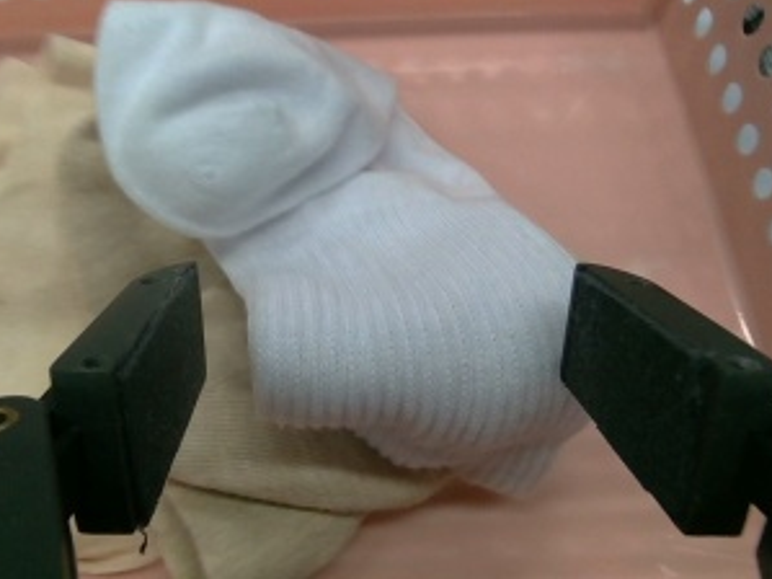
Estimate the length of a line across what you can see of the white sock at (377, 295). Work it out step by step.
Actual span: about 13.6 cm
Endpoints: (99, 25), (550, 462)
Apparent span = sqrt((550 - 99)^2 + (462 - 25)^2) = 628 px
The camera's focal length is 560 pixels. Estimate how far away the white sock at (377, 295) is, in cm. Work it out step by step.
Depth = focal length * actual span / apparent span = 560 * 13.6 / 628 = 12.1 cm
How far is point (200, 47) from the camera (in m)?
0.128
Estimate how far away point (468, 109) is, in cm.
19.4
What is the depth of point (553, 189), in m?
0.182
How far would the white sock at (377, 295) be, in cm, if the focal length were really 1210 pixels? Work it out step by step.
Depth = focal length * actual span / apparent span = 1210 * 13.6 / 628 = 26.2 cm
